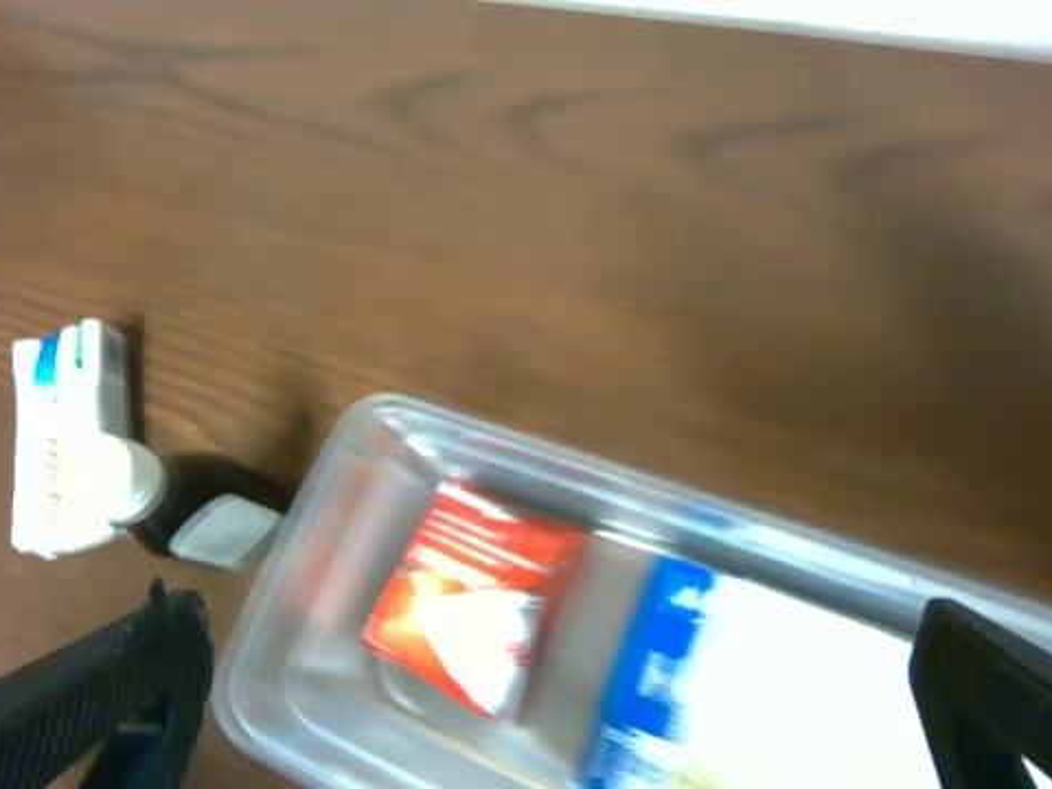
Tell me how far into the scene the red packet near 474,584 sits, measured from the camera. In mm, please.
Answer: Roughly 300 mm from the viewpoint.
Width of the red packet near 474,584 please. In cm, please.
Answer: Somewhere near 6.6 cm.
